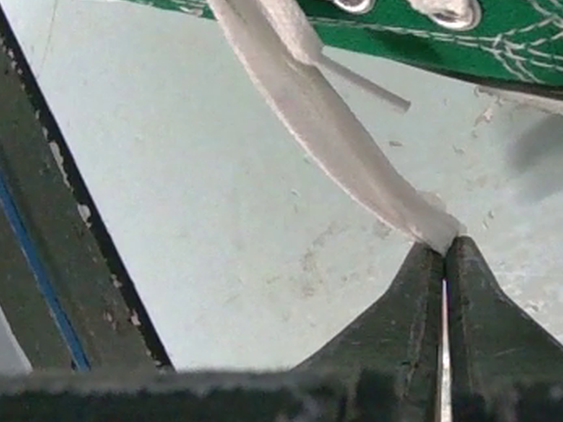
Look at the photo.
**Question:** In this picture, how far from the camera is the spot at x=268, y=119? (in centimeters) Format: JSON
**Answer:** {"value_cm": 21.3}

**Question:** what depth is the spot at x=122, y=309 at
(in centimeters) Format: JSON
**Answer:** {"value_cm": 31.4}

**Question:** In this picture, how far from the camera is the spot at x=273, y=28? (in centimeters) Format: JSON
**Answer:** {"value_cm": 11.8}

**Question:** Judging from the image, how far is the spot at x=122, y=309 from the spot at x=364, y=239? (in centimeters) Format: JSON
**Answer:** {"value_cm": 14.8}

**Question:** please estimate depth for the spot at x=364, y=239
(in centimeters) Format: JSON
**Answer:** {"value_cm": 19.8}

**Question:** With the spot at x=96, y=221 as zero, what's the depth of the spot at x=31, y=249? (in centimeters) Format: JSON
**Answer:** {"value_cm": 4.8}

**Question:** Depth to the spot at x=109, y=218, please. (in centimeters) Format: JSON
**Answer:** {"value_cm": 30.2}

